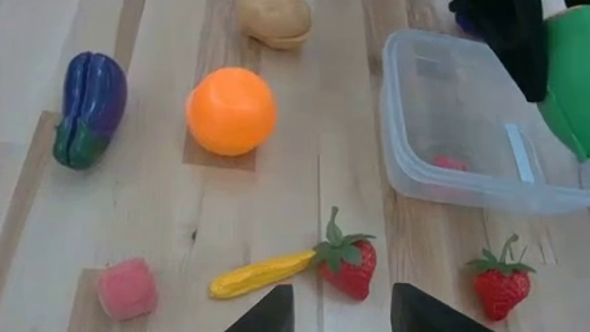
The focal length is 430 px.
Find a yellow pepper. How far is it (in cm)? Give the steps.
Pixel: (262, 274)
Opposite edges: (211, 292), (314, 254)
Apparent size = sqrt((314 - 211)**2 + (292 - 254)**2) = 110 px
True size ~ 6.2 cm
Distance from the camera = focal length * true size / apparent size = 430 * 6.2 / 110 = 24.2 cm
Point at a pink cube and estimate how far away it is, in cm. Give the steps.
Pixel: (126, 289)
Opposite edges: (100, 297), (153, 282)
Apparent size = sqrt((153 - 100)**2 + (297 - 282)**2) = 55 px
True size ~ 2.5 cm
Distance from the camera = focal length * true size / apparent size = 430 * 2.5 / 55 = 19.5 cm
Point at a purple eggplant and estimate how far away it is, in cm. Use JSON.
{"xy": [97, 85], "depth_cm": 24.5}
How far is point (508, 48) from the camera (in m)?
0.254
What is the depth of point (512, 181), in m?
0.258
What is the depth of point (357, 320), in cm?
25.2
